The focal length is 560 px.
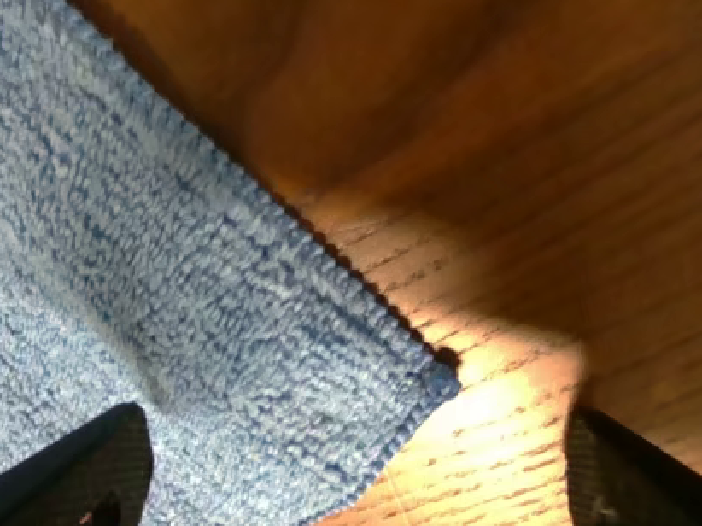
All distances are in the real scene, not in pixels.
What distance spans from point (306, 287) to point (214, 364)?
0.085ft

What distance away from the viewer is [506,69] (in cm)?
7.6

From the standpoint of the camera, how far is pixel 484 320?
0.091 m

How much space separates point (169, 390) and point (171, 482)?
0.086ft

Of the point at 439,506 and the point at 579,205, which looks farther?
the point at 439,506

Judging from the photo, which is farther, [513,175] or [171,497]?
[171,497]

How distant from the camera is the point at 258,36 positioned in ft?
0.266

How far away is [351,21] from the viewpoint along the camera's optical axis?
78 millimetres

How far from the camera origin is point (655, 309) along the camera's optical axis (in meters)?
0.084

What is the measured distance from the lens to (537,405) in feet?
0.313

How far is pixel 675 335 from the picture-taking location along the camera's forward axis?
3.36 inches

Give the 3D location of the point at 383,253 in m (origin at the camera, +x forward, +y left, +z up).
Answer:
(0.090, -0.005, 0.002)

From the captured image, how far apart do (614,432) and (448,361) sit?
1.07 inches

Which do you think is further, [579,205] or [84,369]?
[84,369]

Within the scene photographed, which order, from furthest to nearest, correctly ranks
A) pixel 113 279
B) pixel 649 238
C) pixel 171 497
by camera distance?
pixel 171 497
pixel 113 279
pixel 649 238

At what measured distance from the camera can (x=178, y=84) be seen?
0.086 m

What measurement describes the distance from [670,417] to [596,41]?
61 millimetres

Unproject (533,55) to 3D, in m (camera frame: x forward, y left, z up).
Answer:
(0.075, -0.025, 0.028)

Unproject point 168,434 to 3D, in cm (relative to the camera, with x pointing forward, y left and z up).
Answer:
(11.6, 3.8, -3.6)

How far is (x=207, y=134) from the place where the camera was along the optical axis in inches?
3.49

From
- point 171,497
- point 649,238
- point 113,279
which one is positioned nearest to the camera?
point 649,238

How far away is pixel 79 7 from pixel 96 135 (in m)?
0.020
